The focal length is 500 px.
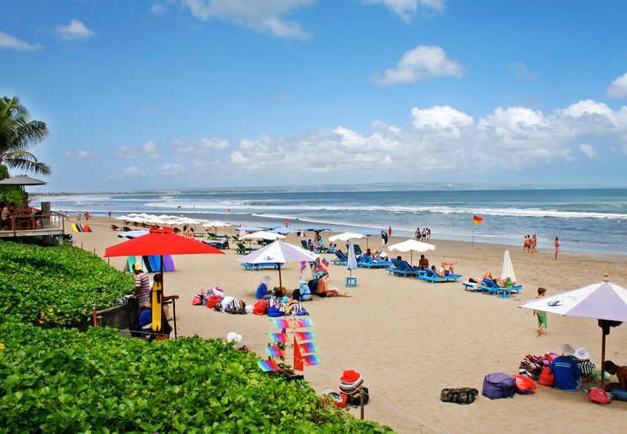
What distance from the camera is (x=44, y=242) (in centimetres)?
1788

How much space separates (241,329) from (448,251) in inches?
787

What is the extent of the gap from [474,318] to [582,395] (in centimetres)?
462

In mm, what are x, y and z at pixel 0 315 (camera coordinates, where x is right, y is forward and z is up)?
(-3936, 6258, -1238)

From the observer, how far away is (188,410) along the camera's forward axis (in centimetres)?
356

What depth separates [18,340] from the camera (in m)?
4.86

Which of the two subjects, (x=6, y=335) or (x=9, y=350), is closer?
(x=9, y=350)

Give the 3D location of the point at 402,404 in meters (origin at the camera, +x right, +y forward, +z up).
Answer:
(1.28, 7.17, -2.69)

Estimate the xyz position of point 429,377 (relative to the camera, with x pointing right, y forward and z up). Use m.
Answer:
(1.92, 8.23, -2.64)

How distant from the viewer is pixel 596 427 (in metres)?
6.59

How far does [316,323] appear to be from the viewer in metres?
11.7

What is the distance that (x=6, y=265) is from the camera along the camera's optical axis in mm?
9516

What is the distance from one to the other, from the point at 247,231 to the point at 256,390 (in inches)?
1079

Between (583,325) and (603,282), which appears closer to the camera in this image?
(603,282)

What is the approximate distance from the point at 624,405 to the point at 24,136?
24.1 meters

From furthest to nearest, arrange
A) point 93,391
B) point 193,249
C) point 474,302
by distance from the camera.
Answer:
point 474,302
point 193,249
point 93,391

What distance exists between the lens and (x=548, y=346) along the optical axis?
10.1 m

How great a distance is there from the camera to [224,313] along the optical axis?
12312 mm

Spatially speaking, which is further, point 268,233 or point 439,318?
point 268,233

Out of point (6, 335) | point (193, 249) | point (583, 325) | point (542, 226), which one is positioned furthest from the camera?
point (542, 226)

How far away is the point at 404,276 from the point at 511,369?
1027 centimetres

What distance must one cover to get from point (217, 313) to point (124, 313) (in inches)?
142

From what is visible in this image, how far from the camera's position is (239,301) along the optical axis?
12.7m
